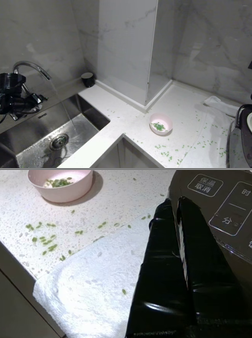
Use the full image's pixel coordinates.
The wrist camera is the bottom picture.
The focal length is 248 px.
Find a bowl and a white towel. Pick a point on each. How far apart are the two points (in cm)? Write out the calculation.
Bowl: at (61, 175), depth ≈ 50.4 cm
White towel: at (93, 286), depth ≈ 33.0 cm
Gap in the image plane ≈ 21.1 cm
Depth gap = 50.4 - 33.0 = 17.4 cm
Distance = sqrt(gap in the image plane^2 + depth gap^2) = sqrt(21.1^2 + 17.4^2) = 27.3 cm
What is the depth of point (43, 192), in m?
0.43
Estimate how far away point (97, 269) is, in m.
0.35
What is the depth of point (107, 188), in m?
0.48
